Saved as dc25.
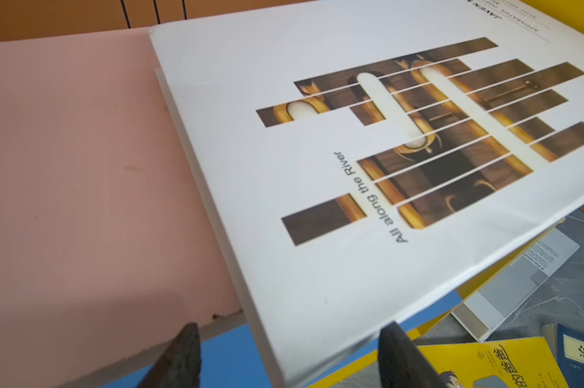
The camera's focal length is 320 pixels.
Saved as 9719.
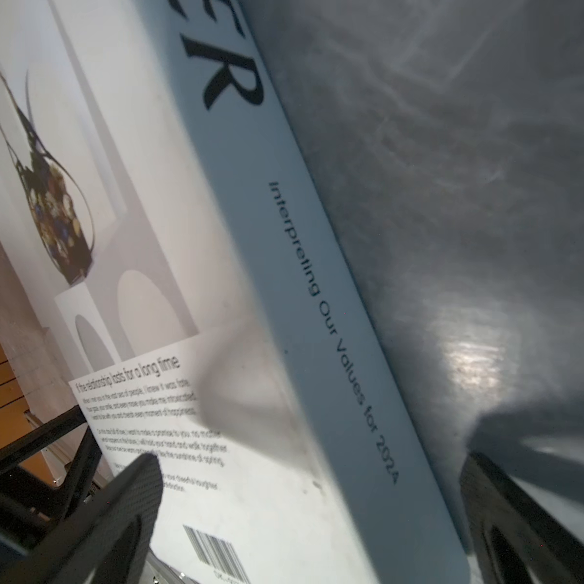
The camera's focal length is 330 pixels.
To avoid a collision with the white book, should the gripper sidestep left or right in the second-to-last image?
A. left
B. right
A.
